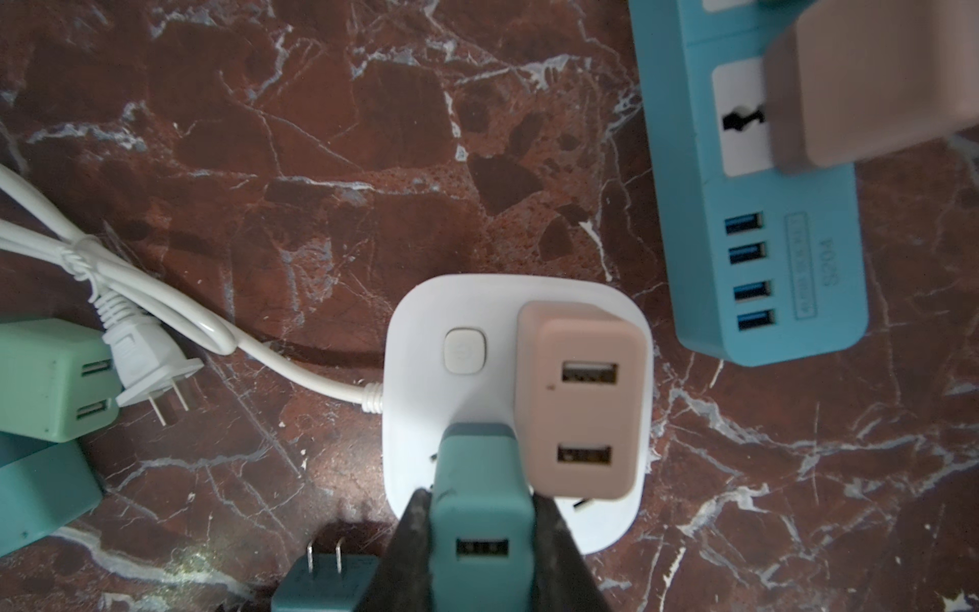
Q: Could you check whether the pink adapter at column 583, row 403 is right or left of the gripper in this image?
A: right
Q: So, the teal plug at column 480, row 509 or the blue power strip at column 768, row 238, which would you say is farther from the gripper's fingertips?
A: the blue power strip
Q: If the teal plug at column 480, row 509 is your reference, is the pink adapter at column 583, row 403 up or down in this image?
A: up
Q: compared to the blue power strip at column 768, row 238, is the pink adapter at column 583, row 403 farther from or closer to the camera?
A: closer
